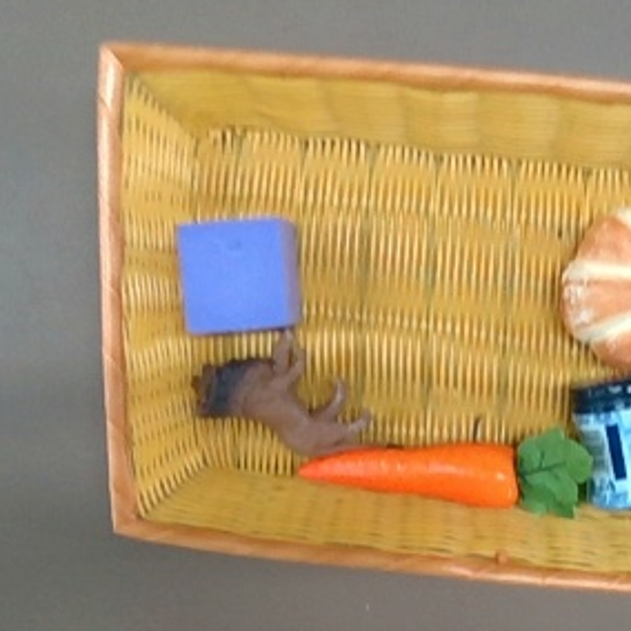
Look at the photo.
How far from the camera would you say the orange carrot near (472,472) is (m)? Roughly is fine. Around 0.54m.
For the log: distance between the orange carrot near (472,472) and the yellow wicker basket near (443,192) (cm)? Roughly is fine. Around 18cm.
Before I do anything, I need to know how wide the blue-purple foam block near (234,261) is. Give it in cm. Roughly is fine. Around 6cm.
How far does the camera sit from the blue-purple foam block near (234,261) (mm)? Around 489mm.
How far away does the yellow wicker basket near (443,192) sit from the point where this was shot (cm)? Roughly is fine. Around 53cm.
